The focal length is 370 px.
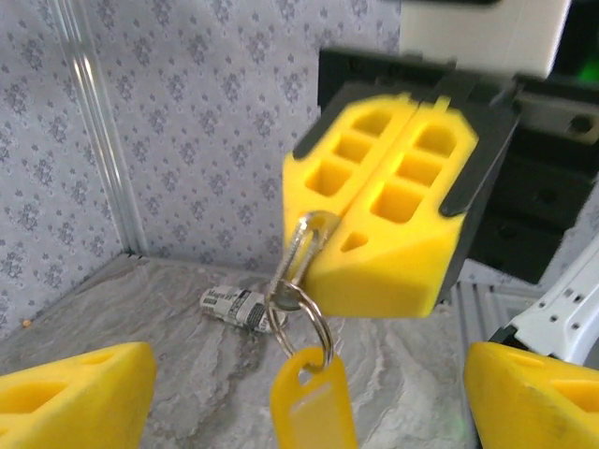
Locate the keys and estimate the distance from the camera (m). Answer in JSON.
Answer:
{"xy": [301, 251], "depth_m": 0.083}

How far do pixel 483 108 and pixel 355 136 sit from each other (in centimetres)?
3.6

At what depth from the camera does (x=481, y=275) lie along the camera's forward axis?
69.7 centimetres

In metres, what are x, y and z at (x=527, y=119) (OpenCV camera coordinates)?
(0.072, -0.034, 0.118)

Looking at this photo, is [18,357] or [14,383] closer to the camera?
[14,383]

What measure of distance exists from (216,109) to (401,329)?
1.698 ft

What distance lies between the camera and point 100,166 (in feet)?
2.588

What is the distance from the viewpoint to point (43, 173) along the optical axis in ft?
2.200

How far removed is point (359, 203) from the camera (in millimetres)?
90

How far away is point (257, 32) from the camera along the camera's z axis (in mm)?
614

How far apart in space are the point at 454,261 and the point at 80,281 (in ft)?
2.812

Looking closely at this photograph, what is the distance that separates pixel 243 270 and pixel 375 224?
79.8 centimetres

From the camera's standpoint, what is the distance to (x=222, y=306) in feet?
2.040

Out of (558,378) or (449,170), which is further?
(449,170)

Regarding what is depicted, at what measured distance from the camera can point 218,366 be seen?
0.548 m

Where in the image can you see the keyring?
[318, 329]

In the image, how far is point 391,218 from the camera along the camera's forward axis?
95 millimetres

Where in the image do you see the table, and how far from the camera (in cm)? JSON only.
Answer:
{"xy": [140, 318], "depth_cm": 64.7}

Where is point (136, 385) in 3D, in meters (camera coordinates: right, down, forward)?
(-0.039, 0.037, 0.085)

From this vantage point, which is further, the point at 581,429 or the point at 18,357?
the point at 18,357
